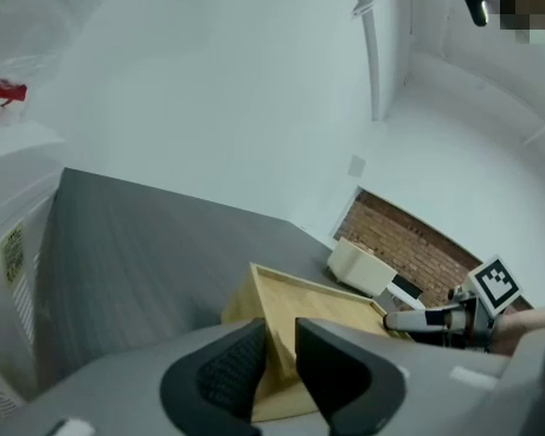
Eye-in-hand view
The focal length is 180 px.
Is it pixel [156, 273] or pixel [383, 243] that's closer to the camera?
pixel [156, 273]

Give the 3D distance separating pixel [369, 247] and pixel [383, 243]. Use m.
0.15

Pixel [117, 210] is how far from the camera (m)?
0.27

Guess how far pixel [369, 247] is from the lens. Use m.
1.65

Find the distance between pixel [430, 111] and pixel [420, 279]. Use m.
1.72

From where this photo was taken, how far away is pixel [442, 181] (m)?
1.29

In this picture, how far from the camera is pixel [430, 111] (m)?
1.36

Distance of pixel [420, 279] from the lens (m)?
1.37

